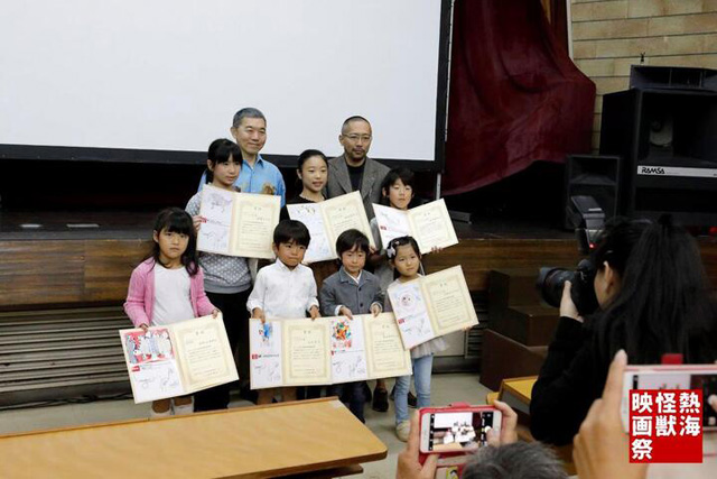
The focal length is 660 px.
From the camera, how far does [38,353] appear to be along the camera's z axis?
2.95 m

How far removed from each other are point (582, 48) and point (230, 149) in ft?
11.7

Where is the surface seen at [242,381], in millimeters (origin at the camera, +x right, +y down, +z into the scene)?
(-569, 698, 3229)

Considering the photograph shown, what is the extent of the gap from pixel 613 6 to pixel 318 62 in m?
2.37

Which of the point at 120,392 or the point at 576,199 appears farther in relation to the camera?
the point at 576,199

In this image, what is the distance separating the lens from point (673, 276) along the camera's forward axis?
1.17m

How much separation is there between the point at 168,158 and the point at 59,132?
59 cm

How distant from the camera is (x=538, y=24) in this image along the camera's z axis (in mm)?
4996

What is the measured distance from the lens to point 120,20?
365 centimetres

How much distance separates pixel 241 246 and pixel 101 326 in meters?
0.92

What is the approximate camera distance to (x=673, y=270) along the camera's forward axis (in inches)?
46.1

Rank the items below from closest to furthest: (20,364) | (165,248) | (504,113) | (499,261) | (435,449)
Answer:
(435,449)
(165,248)
(20,364)
(499,261)
(504,113)

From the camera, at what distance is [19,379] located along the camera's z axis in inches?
116

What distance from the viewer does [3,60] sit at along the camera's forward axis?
11.4 feet

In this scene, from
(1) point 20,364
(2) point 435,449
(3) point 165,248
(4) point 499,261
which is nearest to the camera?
(2) point 435,449

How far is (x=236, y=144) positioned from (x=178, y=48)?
141 centimetres

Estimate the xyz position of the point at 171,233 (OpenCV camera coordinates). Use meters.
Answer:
(-0.69, -0.02, 2.44)

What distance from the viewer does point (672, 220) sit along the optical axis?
1228mm

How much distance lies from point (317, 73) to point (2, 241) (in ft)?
6.98

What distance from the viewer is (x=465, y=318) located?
278 centimetres

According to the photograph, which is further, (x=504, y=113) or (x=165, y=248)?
(x=504, y=113)

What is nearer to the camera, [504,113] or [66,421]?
[66,421]

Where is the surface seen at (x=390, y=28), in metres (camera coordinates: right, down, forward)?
(0.20, -1.35, 4.21)
